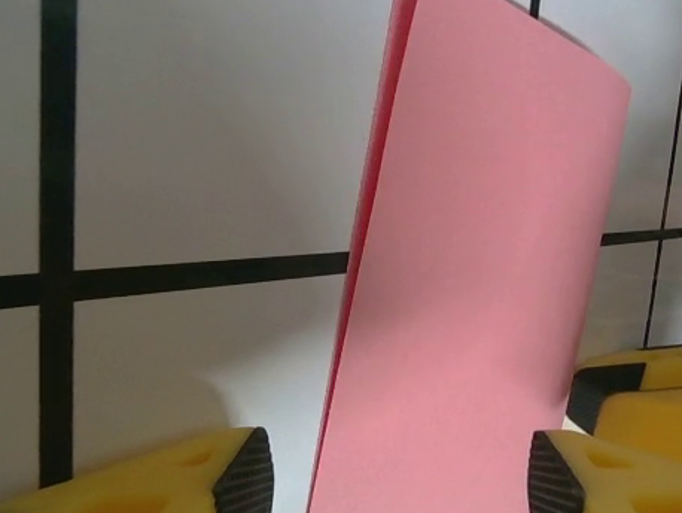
Question: What's the z-distance of the creased pink paper sheet seen at <502, 154> from the camera (inches)?
Answer: 5.3

Question: In the wrist camera's image, what's the vertical gap between the creased pink paper sheet seen at <502, 154> and the gripper's pointing direction (inches)? Use signs: + is down.
Answer: -1.2

Question: Would lining up on the creased pink paper sheet seen at <502, 154> mean heading right? Write 1 for yes and 0 for no.
Answer: 1

